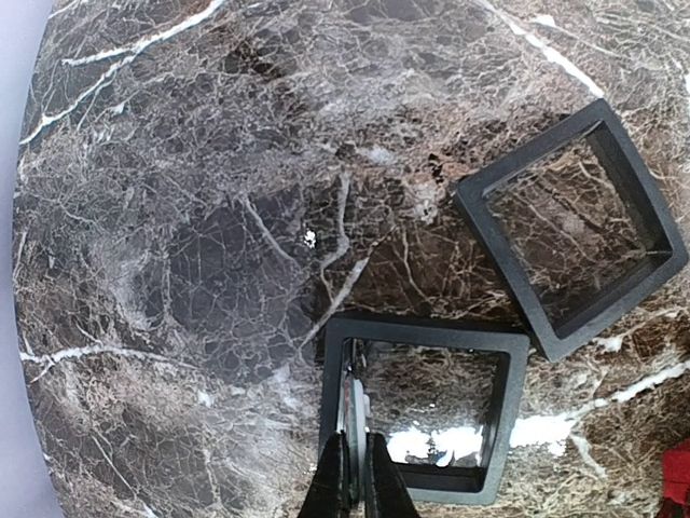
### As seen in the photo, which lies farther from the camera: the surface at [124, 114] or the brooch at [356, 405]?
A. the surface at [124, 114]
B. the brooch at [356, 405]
A

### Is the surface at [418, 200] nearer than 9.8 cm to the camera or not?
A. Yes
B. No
B

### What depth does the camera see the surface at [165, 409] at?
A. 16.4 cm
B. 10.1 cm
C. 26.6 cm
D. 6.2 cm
A

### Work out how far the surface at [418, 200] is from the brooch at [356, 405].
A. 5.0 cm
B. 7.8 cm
B

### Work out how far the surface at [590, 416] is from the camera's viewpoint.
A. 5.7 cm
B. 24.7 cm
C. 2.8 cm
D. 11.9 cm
D

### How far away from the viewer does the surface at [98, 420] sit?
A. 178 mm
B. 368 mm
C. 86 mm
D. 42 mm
A

